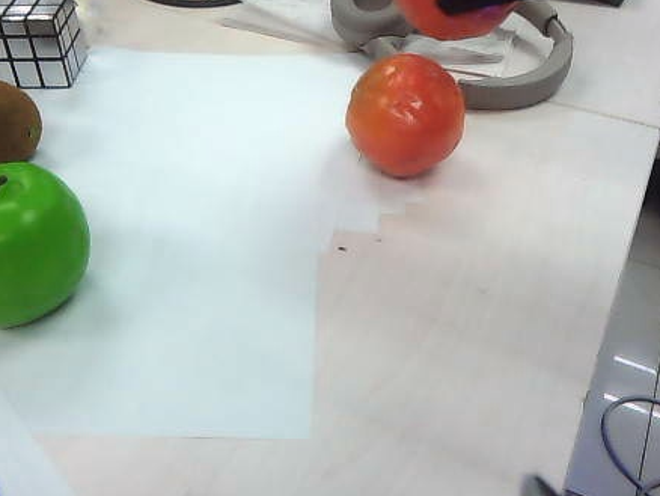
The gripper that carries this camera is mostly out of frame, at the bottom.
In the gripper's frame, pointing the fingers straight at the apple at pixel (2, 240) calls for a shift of 14.1 centimetres to the left and 8.7 centimetres down.
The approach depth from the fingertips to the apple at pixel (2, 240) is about 20.6 centimetres.
